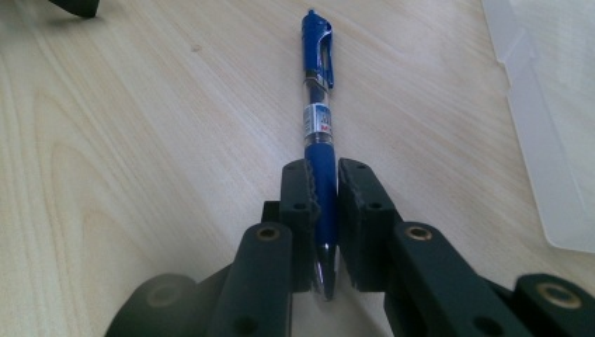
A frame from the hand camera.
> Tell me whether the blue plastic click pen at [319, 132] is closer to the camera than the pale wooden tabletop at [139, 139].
yes
